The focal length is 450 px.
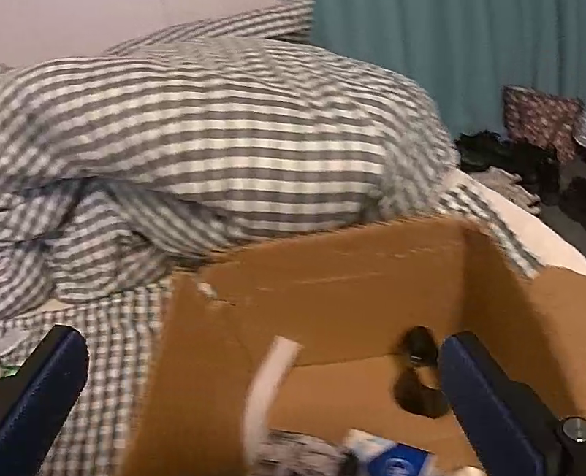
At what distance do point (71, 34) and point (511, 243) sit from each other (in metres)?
1.29

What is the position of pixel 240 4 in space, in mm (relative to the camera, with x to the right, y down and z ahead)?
(-153, -703, 1227)

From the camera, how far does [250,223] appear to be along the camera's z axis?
38.9cm

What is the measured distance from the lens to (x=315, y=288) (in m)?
0.38

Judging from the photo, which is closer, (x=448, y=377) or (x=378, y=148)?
(x=448, y=377)

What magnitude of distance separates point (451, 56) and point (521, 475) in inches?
70.00

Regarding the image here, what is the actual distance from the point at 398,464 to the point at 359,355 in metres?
0.13

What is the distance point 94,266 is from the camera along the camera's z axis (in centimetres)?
55.7

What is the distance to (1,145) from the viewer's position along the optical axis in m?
0.44

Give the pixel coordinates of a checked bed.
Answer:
(90, 372)

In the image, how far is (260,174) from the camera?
373mm

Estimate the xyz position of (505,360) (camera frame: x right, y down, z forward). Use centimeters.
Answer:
(15.5, 9.1, 29.6)

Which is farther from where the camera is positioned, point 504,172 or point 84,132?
point 504,172

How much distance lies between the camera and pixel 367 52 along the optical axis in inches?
57.79

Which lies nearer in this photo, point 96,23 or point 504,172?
point 96,23

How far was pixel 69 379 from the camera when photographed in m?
0.10

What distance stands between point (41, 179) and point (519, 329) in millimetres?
522

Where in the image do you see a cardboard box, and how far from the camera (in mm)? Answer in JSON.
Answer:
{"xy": [339, 270], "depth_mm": 371}

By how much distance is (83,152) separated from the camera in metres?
0.41
